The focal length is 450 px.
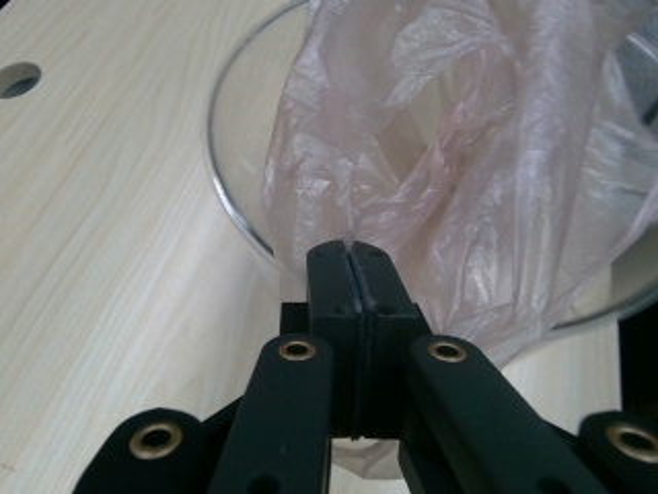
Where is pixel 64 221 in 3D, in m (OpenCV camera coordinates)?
(-0.199, -0.019, 0.324)

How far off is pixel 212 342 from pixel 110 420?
73 mm

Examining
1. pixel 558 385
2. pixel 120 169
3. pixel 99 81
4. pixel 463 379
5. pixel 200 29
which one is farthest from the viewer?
pixel 200 29

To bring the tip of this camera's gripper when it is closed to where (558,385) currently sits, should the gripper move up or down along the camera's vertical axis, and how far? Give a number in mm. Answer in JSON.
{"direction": "down", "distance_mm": 72}

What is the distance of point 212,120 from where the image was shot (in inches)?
14.62

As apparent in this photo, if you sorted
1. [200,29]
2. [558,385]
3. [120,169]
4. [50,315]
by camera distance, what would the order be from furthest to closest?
1. [200,29]
2. [120,169]
3. [50,315]
4. [558,385]

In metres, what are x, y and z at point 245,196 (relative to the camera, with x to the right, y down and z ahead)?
(-0.062, -0.038, 0.331)

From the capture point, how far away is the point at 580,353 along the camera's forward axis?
0.272 m

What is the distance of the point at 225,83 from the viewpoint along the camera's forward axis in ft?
1.288

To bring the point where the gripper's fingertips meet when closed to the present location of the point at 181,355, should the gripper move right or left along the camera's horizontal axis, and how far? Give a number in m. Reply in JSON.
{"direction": "left", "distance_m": 0.095}

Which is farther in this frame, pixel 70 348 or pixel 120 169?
pixel 120 169

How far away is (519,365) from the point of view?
10.69 inches

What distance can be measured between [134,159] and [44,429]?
20.5 cm

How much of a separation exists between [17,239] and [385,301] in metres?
0.333

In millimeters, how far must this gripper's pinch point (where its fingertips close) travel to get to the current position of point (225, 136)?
280

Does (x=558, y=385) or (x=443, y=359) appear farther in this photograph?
(x=558, y=385)

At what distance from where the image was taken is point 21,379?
10.47 inches

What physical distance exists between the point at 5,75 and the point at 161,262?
0.287 meters

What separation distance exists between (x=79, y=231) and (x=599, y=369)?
356 mm

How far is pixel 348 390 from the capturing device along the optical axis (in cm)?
8.3

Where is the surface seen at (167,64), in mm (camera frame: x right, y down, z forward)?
(-151, -170, 408)

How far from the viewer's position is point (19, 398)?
0.854 ft

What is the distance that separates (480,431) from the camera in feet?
0.186

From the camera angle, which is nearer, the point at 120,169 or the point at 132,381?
the point at 132,381

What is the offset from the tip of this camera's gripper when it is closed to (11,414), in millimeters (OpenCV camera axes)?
(-194, 93, 142)

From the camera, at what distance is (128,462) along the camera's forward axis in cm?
5.3
